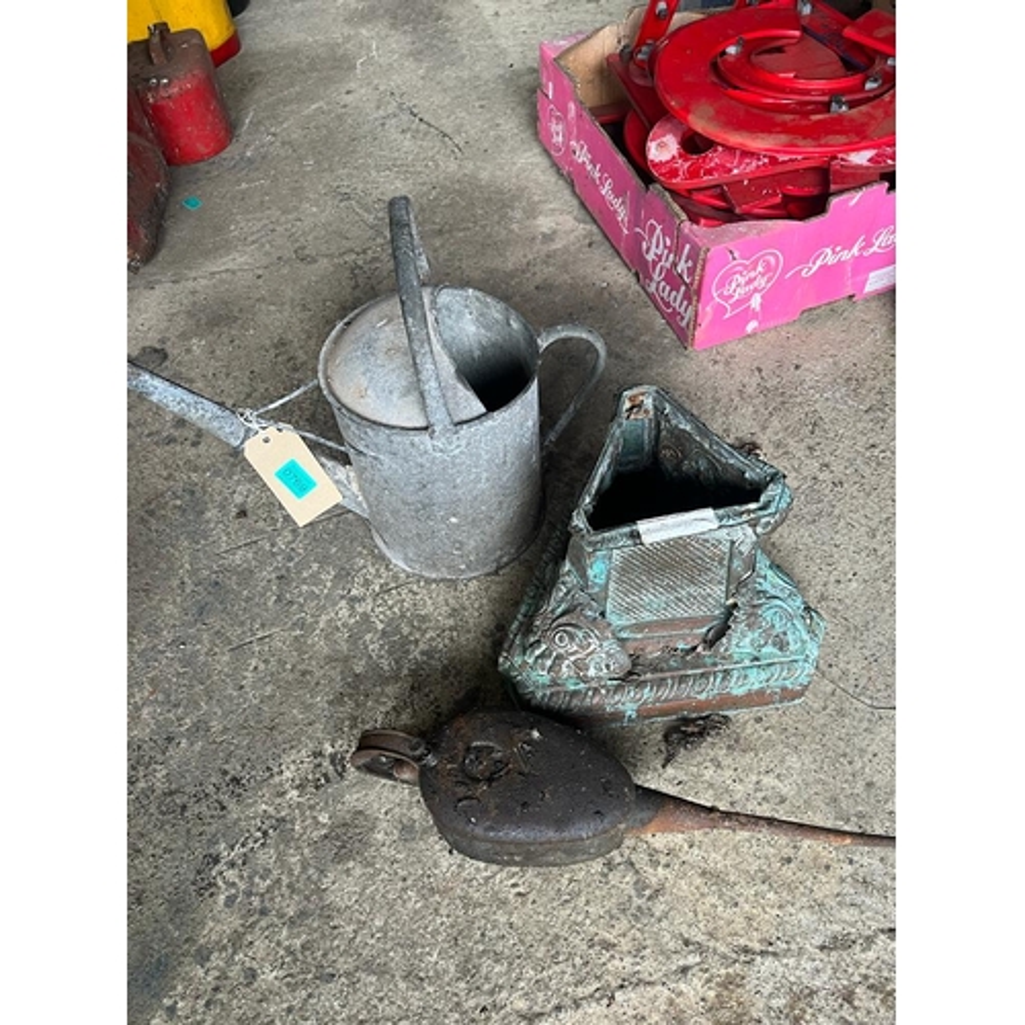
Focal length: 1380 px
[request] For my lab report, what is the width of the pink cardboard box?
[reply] 0.38 m
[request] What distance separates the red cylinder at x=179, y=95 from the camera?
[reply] 2.10 m
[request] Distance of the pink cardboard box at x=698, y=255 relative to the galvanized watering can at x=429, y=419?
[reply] 0.52 m
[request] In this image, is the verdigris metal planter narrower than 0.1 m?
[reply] No
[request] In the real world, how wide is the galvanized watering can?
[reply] 0.27 m
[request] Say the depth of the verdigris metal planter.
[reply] 1.43 m
